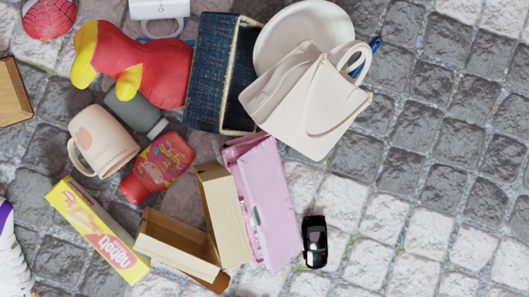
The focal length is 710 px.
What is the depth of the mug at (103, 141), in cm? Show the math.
Endpoints: (73, 117), (119, 169)
Physical span ≈ 11.4 cm
Apparent span = √((119 - 73)² + (169 - 117)²) = 69 px
Depth = focal length · physical span / apparent span = 710 · 11.4 / 69 = 117.3 cm
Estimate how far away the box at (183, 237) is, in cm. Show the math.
Endpoints: (210, 161), (210, 283)
Physical span ≈ 18.8 cm
Apparent span = 283 - 161 = 122 px
Depth = focal length · physical span / apparent span = 710 · 18.8 / 122 = 109.4 cm
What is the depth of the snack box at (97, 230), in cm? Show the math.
Endpoints: (55, 184), (145, 275)
Physical span ≈ 20.8 cm
Apparent span = √((145 - 55)² + (275 - 184)²) = 128 px
Depth = focal length · physical span / apparent span = 710 · 20.8 / 128 = 115.4 cm
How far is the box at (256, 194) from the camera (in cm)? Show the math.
Endpoints: (244, 135), (286, 265)
Physical span ≈ 21.9 cm
Apparent span = √((286 - 244)² + (265 - 135)²) = 137 px
Depth = focal length · physical span / apparent span = 710 · 21.9 / 137 = 113.5 cm
